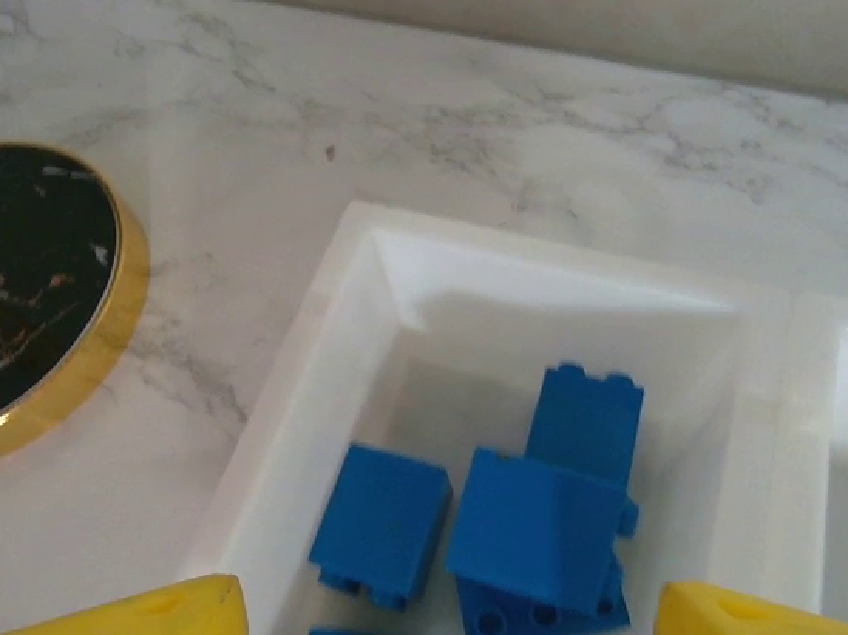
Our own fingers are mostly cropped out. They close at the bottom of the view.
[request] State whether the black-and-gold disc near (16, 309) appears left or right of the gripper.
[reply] left
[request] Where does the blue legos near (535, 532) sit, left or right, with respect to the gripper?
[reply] right
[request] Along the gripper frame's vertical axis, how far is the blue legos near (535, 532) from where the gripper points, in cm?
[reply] 2.5 centimeters down
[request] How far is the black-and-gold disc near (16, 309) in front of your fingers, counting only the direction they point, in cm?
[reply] about 15.7 centimeters
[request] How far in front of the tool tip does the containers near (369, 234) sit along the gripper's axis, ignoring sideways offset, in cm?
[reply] about 10.0 centimeters
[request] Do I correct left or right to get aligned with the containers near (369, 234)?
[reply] left
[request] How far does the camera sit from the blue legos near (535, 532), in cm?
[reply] about 14.9 centimeters
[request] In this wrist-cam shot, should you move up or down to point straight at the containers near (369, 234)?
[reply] up
